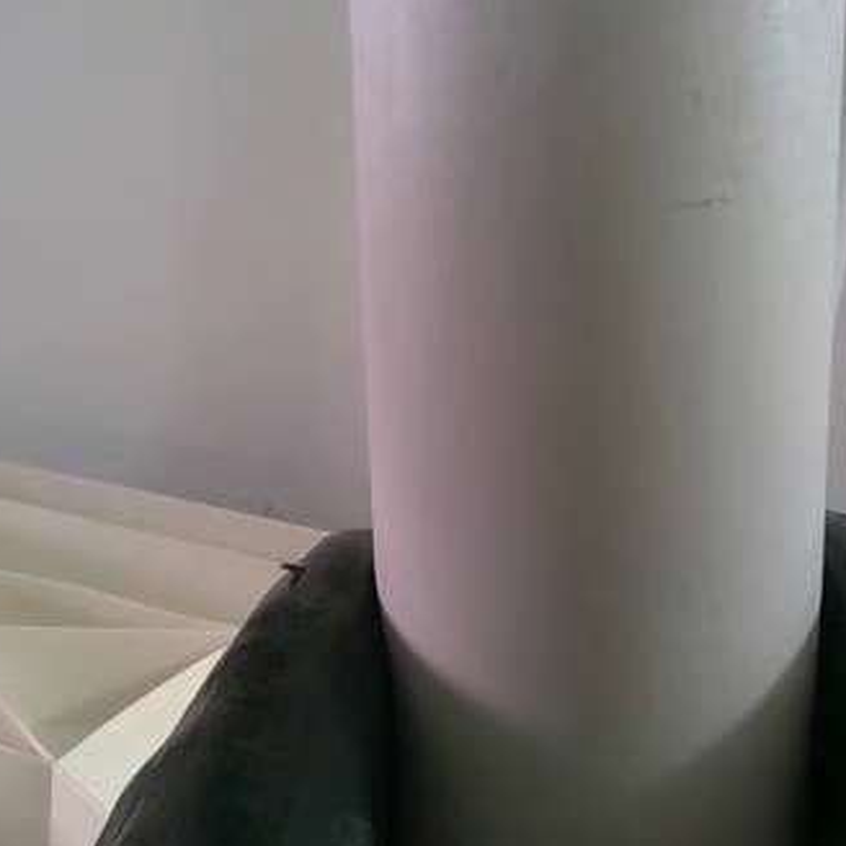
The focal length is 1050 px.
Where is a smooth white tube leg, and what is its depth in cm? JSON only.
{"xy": [602, 50], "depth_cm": 5.9}
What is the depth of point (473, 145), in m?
0.062
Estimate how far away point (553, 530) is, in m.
0.063
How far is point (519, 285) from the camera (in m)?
0.062
